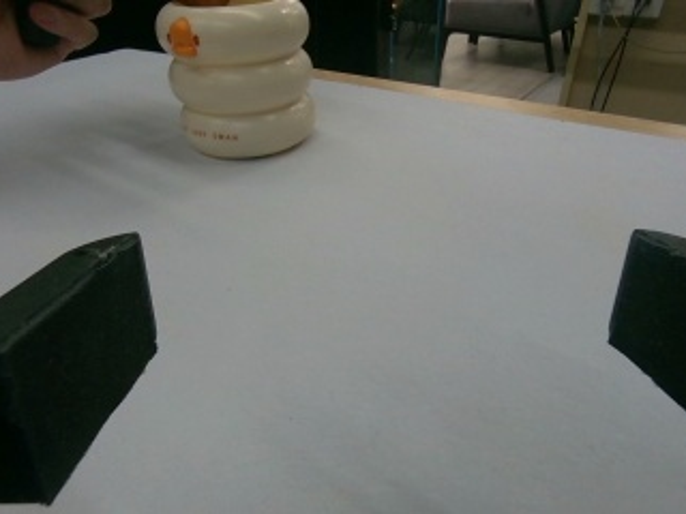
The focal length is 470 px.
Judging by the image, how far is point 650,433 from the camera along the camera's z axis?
5.94 inches

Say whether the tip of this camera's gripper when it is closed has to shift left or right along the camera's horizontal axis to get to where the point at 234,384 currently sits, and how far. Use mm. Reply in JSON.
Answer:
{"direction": "left", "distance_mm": 51}

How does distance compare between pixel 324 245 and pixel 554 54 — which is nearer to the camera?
pixel 324 245

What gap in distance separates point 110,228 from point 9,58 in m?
0.14

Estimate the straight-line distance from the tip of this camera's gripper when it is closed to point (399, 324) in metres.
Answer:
0.09

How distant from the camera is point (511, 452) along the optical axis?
0.485ft

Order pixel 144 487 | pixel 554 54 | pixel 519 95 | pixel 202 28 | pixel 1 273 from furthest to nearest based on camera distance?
pixel 554 54 → pixel 519 95 → pixel 202 28 → pixel 1 273 → pixel 144 487

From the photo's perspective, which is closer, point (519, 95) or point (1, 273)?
point (1, 273)

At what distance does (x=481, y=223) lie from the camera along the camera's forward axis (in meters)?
0.26

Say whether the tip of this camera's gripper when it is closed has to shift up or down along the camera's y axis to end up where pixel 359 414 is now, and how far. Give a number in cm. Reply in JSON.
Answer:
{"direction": "down", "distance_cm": 4.9}

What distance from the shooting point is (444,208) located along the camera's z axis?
27.7 centimetres

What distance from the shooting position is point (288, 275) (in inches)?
9.02

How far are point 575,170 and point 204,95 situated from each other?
255 mm

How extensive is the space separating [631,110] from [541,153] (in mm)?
1277

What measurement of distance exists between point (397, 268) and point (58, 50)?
280mm

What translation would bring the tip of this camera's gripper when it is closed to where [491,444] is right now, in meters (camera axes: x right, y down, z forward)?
(0.038, 0.055, 0.039)

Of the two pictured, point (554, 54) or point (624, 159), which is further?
point (554, 54)

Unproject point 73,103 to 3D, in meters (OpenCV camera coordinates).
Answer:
(-0.270, -0.154, 0.469)

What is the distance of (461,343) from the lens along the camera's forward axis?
0.19m

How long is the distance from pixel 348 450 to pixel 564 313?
4.41 inches

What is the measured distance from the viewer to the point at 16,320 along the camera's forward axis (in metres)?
0.06

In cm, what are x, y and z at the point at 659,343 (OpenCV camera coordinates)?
(5.5, 1.5, 8.0)

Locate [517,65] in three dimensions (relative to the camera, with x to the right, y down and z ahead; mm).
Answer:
(1229, -1348, 3241)

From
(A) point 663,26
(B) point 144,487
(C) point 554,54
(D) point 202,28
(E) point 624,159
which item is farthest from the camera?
(C) point 554,54

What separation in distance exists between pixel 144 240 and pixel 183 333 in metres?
0.08

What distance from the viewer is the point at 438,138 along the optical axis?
1.203ft

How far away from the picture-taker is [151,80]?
1.743ft
